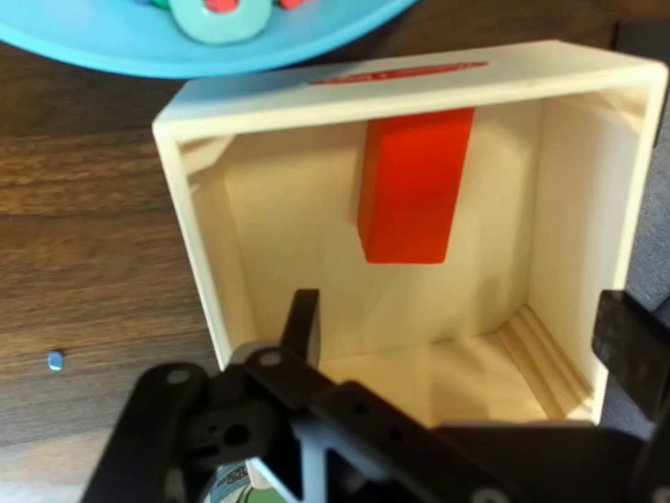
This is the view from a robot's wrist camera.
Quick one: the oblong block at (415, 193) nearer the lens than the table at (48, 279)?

yes

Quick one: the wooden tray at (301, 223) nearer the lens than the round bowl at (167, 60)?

no

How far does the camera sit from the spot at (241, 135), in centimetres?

approx. 18.3 centimetres

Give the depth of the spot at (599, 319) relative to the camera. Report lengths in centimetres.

approx. 15.3 centimetres

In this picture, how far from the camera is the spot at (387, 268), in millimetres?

approx. 213 millimetres

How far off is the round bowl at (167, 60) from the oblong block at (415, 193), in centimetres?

approx. 8.5 centimetres

